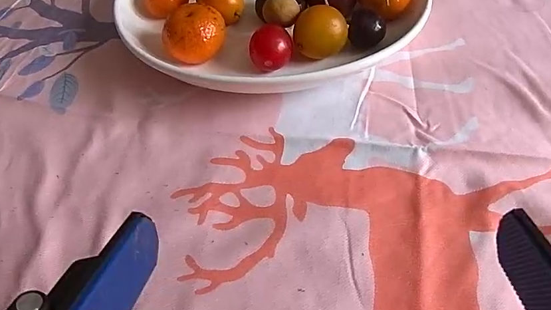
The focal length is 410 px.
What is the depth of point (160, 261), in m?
0.188
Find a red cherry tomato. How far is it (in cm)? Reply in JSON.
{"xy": [270, 44], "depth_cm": 26.1}
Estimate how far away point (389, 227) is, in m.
0.208
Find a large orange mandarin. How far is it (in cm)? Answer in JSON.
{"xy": [193, 34], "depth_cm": 25.7}
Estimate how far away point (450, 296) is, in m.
0.180
